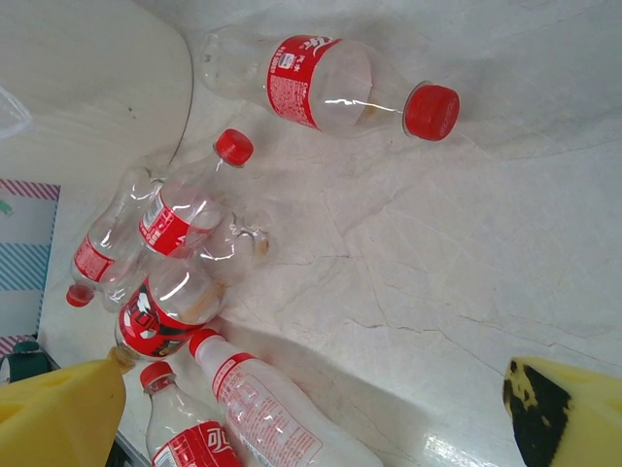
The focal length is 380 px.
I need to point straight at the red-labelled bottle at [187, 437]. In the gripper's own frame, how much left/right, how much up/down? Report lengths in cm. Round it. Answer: To line the gripper up with the red-labelled bottle at [187, 437] in its own frame, it should move 10 cm left and 22 cm down.
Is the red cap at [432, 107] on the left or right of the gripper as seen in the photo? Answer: For the red cap at [432, 107], it's right.
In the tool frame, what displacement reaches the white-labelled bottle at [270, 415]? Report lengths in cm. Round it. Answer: Measured from the fingertips in gripper coordinates, the white-labelled bottle at [270, 415] lies 3 cm left, 15 cm down and 11 cm forward.
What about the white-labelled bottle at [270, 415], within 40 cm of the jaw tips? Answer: yes
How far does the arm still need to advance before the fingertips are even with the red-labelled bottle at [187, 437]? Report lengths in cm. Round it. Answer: Looks like 14 cm.
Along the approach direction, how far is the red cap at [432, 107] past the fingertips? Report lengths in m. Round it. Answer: 0.15 m forward.
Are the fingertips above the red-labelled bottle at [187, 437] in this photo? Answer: Yes.
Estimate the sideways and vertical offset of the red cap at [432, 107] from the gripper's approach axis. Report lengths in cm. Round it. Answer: Aligning the claw with the red cap at [432, 107] in the gripper frame takes 7 cm right and 4 cm up.
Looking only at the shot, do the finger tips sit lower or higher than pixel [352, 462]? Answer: The finger tips are higher in the shot.
